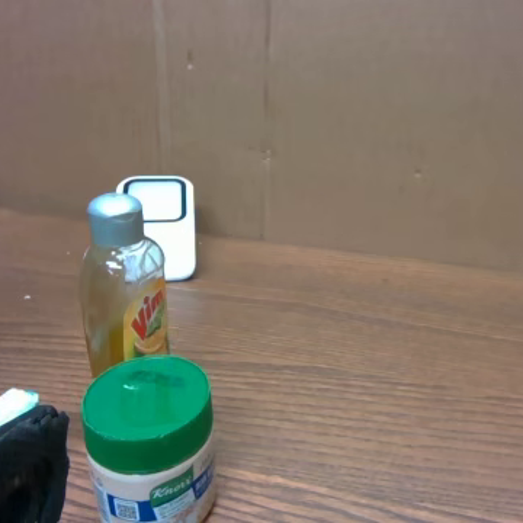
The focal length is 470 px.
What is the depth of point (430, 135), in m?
0.555
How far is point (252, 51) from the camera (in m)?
0.554
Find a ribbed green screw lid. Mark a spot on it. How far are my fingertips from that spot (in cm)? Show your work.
Where the fingertips would meet: pixel (313, 432), depth ≈ 9.5 cm
Ribbed green screw lid: pixel (148, 397), depth ≈ 24.6 cm
Ahead = object depth - fingertip depth = 24.6 - 9.5 = 15.1 cm
Right of the fingertips ≈ -8.6 cm
Down from the fingertips ≈ 3.8 cm
Distance = √(ahead² + right² + down²) = √(15.1² + (-8.6)² + 3.8²) = 17.8 cm
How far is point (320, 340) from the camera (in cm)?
44.4
